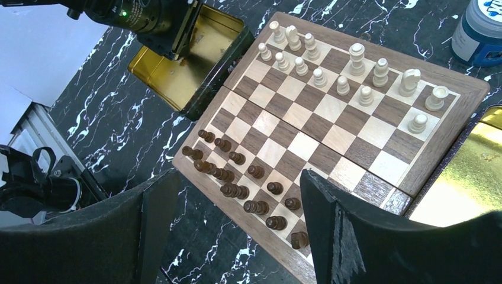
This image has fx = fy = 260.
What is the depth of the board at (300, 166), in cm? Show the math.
True size ~ 28.4 cm
Opposite edges: (251, 237), (384, 48)
Size in pixels = sqrt((384 - 251)**2 + (237 - 48)**2) = 231 px
Distance from the camera = focal length * true size / size in pixels = 260 * 28.4 / 231 = 32.0 cm
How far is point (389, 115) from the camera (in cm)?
29.0
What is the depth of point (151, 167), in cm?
43.8
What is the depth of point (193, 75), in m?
0.452
